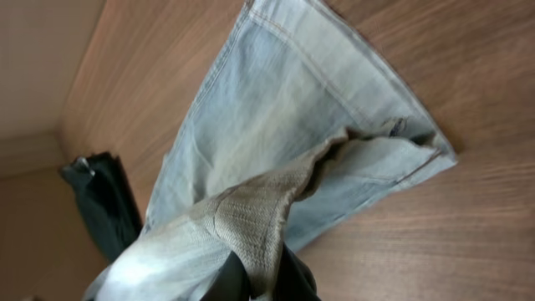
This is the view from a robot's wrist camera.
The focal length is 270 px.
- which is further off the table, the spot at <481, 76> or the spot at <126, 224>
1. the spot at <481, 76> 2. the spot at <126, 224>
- 2
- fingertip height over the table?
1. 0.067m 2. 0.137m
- 2
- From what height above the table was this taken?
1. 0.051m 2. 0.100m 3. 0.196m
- 3
